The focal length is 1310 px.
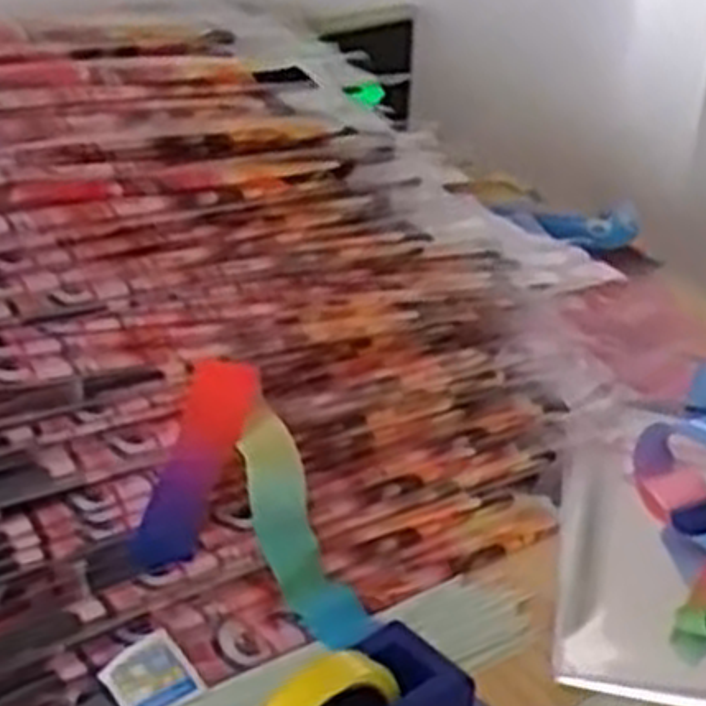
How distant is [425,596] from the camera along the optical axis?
89.8cm

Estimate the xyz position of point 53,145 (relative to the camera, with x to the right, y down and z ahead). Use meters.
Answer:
(-0.252, -0.174, 1.149)

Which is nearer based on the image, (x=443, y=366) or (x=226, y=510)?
(x=226, y=510)

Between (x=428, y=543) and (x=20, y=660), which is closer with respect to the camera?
(x=20, y=660)

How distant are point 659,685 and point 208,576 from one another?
1.029 ft

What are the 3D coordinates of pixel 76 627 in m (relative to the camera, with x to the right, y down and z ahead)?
(-0.182, 0.181, 0.865)

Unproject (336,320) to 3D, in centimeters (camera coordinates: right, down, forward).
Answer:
(-1.2, -2.5, 101.8)

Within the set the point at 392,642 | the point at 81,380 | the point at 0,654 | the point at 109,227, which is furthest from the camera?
the point at 109,227

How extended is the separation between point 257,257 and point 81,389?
19.8 cm

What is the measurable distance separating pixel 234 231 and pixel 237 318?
0.092 meters

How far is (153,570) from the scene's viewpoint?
895 millimetres

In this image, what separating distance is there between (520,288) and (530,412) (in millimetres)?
118

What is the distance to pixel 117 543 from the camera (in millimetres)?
914

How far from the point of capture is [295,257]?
1.068 metres

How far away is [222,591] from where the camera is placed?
900 millimetres

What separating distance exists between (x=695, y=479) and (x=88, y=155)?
22.29 inches

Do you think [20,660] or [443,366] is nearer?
[20,660]

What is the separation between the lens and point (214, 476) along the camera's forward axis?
94.0 centimetres

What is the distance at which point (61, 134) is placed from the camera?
1.182 metres

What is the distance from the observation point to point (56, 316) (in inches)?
38.93

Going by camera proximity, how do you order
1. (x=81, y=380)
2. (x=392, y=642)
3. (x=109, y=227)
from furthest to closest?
(x=109, y=227), (x=81, y=380), (x=392, y=642)

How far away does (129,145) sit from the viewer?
3.757 feet

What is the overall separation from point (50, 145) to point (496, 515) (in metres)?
0.497
